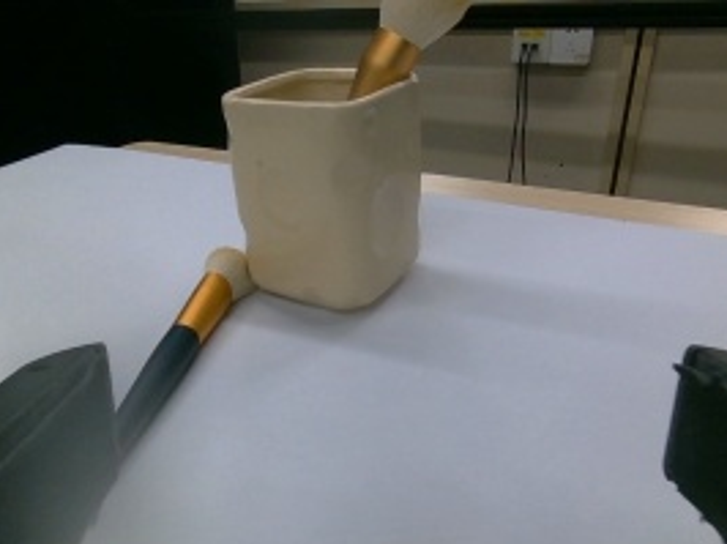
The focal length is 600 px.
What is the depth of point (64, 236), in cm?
44.0
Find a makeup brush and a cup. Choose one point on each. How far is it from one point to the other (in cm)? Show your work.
Makeup brush: pixel (394, 53), depth ≈ 28.3 cm
Cup: pixel (326, 148), depth ≈ 26.4 cm
Offset across the image ≈ 6.1 cm
Depth offset = 28.3 - 26.4 = 1.9 cm
Total distance = √(offset across the image² + depth offset²) = √(6.1² + 1.9²) = 6.4 cm
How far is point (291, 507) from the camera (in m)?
0.210
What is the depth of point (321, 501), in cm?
21.1
